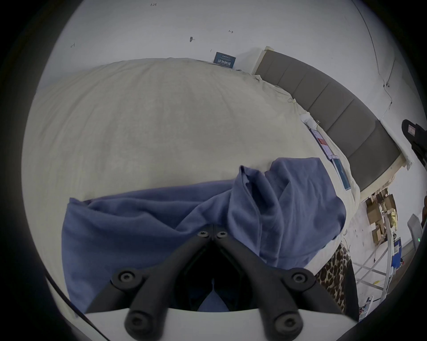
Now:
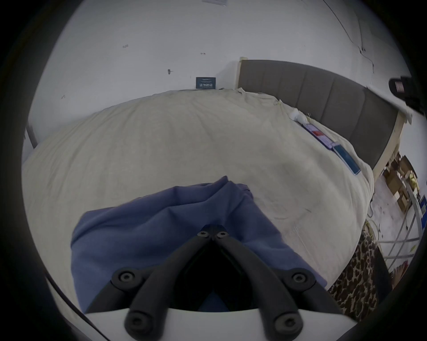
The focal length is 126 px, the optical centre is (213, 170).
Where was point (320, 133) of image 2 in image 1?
[324, 143]
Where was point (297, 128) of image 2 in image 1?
[305, 131]
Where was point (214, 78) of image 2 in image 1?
[234, 58]
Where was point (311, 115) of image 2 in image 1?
[320, 123]
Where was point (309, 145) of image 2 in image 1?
[313, 150]
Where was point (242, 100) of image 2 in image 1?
[259, 87]
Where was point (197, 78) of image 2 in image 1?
[217, 53]
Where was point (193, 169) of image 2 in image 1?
[213, 140]
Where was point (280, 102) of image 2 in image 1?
[294, 101]
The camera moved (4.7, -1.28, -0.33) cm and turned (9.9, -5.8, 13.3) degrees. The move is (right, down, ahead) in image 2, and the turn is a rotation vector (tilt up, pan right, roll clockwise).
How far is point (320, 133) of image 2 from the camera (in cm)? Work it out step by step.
Same point in image 1: (324, 143)
Lens distortion: too large to triangulate
Estimated depth ~ 37.3 cm
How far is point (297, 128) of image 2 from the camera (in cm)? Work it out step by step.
Same point in image 1: (305, 131)
Lens distortion: too large to triangulate
Estimated depth ~ 38.2 cm
